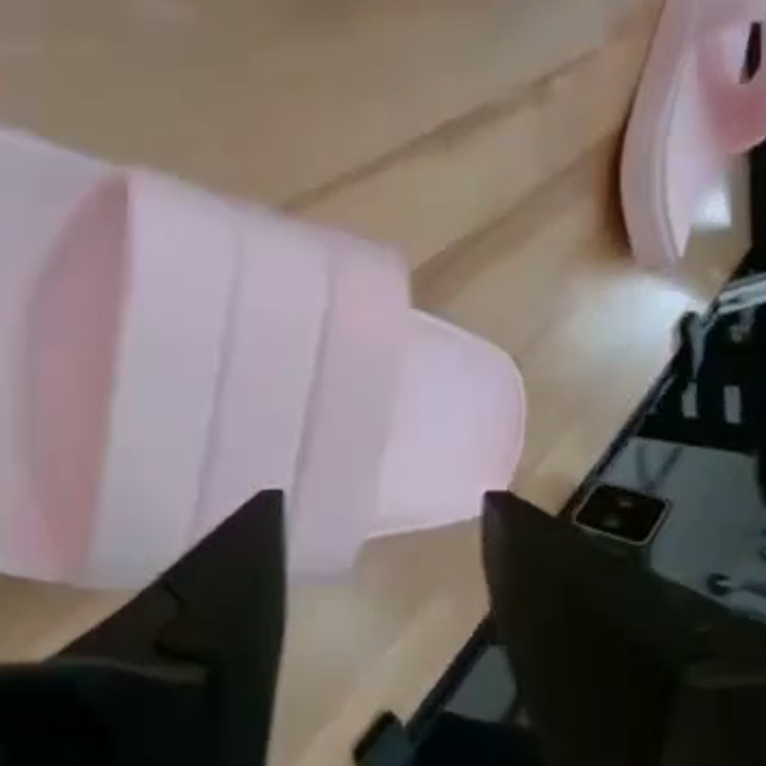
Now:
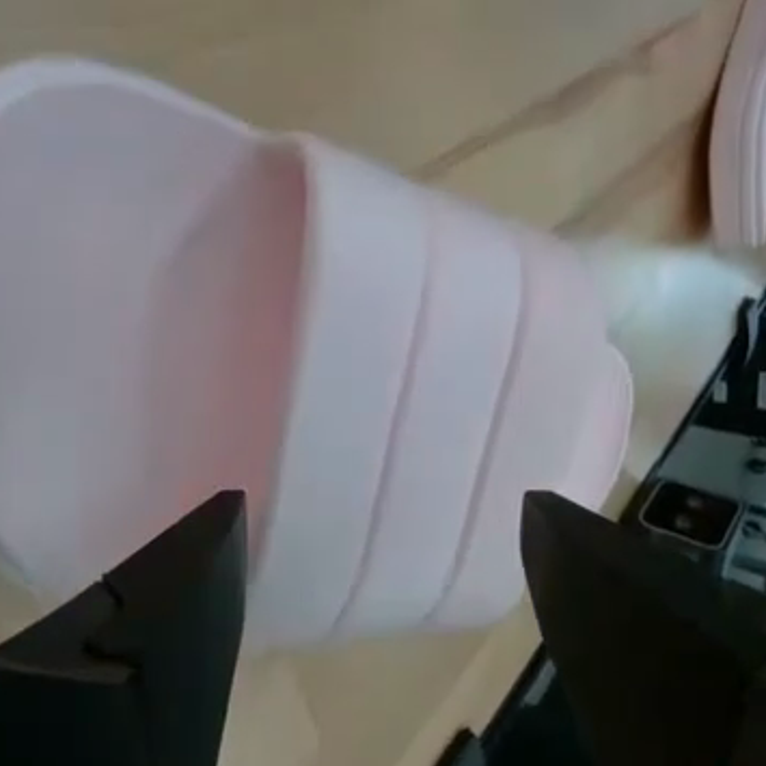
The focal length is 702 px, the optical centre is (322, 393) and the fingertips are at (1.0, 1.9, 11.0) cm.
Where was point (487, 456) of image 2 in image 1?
[306, 439]
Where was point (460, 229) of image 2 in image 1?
[271, 239]
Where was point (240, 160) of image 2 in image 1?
[91, 190]
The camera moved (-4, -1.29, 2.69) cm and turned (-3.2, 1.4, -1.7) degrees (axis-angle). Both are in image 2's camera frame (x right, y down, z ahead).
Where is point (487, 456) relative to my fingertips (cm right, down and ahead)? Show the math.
In image 1: (306, 439)
Lens distortion: small
Corrected for the turn = (306, 439) rotated by (3.2, -1.4, 1.7) degrees = (288, 399)
Disparity in x = 288 - 487 = -199 px
Pixels from centre = 288 - 322 = -34 px
Depth = (focal length * move right - pixels from centre * move ahead) / disparity = (702 * (-4) - (-34) * 2.69) / (-199) = (-2808 - (-91.46)) / (-199) = -2716.54 / (-199) = 13.7 cm
Right of the camera = (x - centre x) * depth / focal length = (487 - 322) * 13.7 / 702 = 3.2 cm
Down from the camera = (y - centre y) * depth / focal length = (456 - 393) * 13.7 / 702 = 1.2 cm
Offset = (right, down, depth) - fingertips = (3.2, 1.2, 13.7) - (1.0, 1.9, 11.0) = (2.2, -0.7, 2.7) cm
Between the fingers? no
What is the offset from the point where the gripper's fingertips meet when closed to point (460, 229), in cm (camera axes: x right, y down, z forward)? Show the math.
In image 1: (271, 239)
Lens distortion: small
Corrected for the turn = (271, 239) rotated by (3.2, -1.4, 1.7) degrees = (258, 195)
Disparity in x = 258 - 460 = -202 px
Pixels from centre = 258 - 322 = -64 px
Depth = (focal length * move right - pixels from centre * move ahead) / disparity = (702 * (-4) - (-64) * 2.69) / (-202) = (-2808 - (-172.16)) / (-202) = -2635.84 / (-202) = 13.0 cm
Right of the camera = (x - centre x) * depth / focal length = (460 - 322) * 13.0 / 702 = 2.6 cm
Down from the camera = (y - centre y) * depth / focal length = (229 - 393) * 13.0 / 702 = -3.0 cm
Offset = (right, down, depth) - fingertips = (2.6, -3.0, 13.0) - (1.0, 1.9, 11.0) = (1.6, -4.9, 2.0) cm
Between the fingers? no
